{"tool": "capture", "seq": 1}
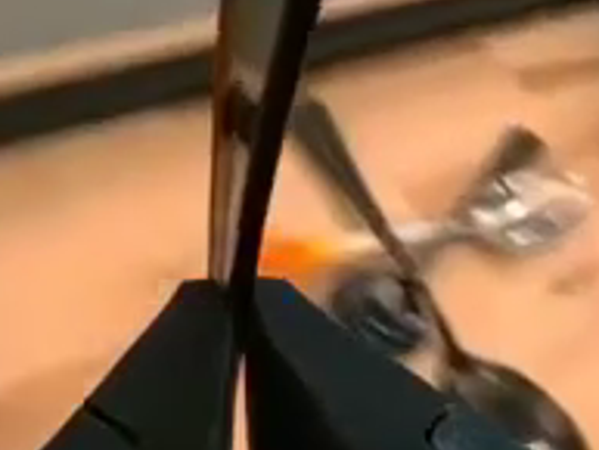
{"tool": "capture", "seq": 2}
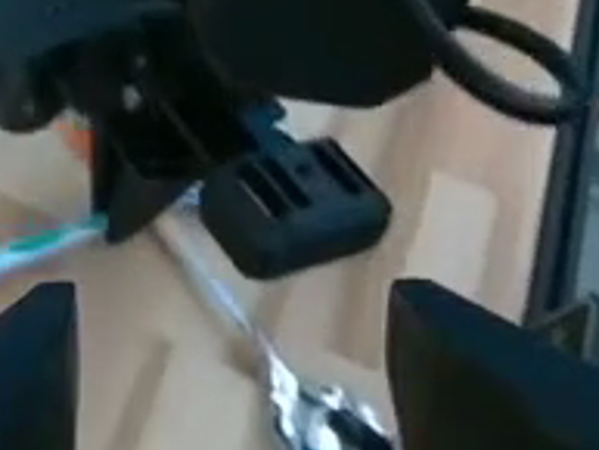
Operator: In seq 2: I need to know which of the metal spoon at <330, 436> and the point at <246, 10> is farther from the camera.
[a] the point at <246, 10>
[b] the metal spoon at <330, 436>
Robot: [b]
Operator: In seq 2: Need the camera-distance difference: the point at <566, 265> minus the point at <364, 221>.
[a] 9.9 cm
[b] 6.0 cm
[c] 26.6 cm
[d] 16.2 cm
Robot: [d]
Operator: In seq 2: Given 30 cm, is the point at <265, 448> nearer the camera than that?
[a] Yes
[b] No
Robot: [b]
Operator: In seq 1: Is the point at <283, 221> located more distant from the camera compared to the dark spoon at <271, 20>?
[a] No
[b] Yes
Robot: [b]
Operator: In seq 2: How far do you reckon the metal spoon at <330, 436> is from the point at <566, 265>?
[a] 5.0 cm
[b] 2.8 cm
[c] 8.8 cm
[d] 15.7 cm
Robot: [d]
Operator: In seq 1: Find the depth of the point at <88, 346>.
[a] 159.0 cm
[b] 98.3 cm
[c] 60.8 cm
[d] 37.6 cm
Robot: [d]
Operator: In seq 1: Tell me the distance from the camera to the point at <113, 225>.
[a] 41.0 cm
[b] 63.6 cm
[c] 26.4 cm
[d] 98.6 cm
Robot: [a]
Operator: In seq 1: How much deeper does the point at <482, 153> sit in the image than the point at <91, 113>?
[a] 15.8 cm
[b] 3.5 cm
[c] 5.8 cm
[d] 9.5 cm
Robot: [d]
